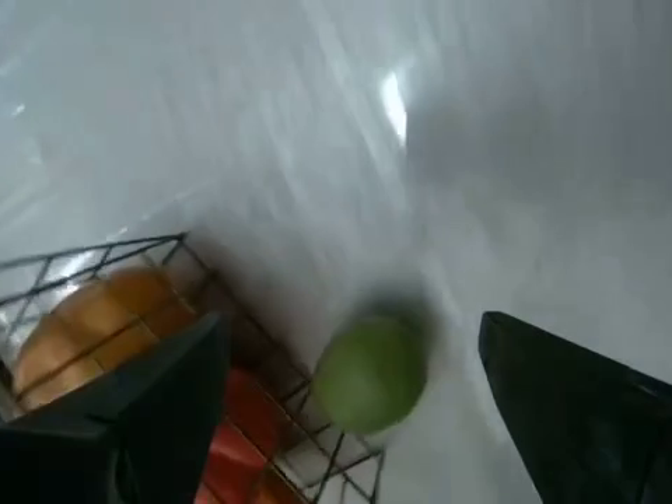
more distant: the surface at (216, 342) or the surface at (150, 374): The surface at (216, 342)
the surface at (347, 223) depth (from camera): 21 centimetres
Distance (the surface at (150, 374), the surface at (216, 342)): 2 centimetres
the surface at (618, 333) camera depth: 18 centimetres
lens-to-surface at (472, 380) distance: 21 centimetres
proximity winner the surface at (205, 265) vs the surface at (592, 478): The surface at (592, 478)
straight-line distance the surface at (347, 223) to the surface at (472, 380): 9 centimetres
